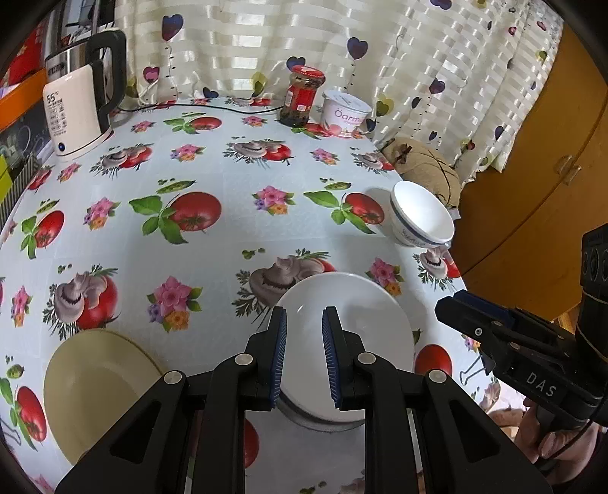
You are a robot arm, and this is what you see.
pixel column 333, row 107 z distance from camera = 425 millimetres
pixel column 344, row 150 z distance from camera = 448 millimetres
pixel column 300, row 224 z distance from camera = 296 millimetres
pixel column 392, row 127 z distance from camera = 622 millimetres
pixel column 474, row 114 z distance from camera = 576 millimetres
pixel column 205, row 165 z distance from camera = 315 millimetres
